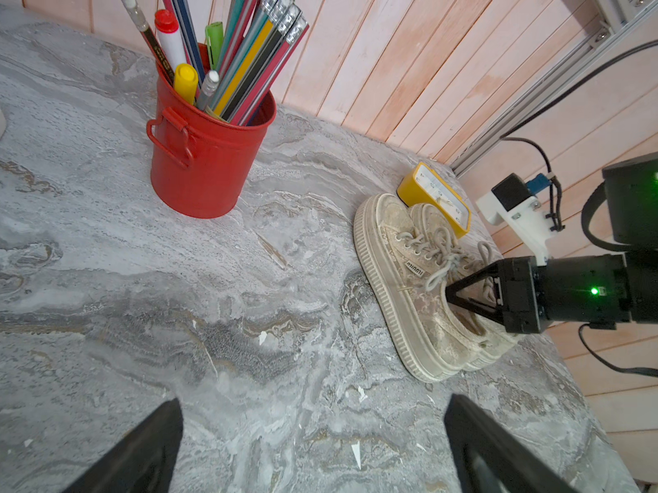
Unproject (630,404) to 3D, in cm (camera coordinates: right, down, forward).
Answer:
(56.7, 27.9, 54.7)

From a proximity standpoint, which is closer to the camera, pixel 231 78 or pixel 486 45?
pixel 231 78

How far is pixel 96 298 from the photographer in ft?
0.660

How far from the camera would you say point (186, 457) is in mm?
184

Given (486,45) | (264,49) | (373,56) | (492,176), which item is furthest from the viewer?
(492,176)

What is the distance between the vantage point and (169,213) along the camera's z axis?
0.873 feet

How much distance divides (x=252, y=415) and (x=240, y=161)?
0.201 meters

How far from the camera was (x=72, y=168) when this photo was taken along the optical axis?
0.239 m

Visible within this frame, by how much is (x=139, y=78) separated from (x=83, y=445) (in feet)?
1.200

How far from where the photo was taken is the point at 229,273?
0.269 meters

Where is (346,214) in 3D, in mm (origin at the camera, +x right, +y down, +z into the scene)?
(24, -44, 414)

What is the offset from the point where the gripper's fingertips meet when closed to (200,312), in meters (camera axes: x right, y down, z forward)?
(-0.108, 0.003, 0.142)

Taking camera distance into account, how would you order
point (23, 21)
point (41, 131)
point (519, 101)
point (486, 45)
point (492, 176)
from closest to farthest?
1. point (41, 131)
2. point (23, 21)
3. point (486, 45)
4. point (519, 101)
5. point (492, 176)

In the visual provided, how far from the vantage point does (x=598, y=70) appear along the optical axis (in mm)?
590

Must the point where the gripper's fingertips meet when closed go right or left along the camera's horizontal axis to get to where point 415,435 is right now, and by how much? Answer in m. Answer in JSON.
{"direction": "right", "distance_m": 0.095}

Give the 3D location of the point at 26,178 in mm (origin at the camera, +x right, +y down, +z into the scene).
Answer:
(-250, -53, 215)

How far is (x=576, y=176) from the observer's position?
0.623m

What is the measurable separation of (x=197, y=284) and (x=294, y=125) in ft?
1.026

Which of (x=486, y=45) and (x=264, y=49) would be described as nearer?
(x=264, y=49)

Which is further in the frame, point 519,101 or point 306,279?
point 519,101

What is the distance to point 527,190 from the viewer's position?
0.284 metres

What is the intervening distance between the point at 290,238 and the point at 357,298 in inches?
4.27

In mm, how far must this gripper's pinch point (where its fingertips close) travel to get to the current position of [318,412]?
179

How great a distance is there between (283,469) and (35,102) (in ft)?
1.262

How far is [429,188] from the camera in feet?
1.692

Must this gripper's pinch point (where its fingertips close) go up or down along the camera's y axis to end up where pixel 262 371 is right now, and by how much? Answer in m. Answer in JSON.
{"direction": "down", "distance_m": 0.051}

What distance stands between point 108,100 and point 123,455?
360 mm
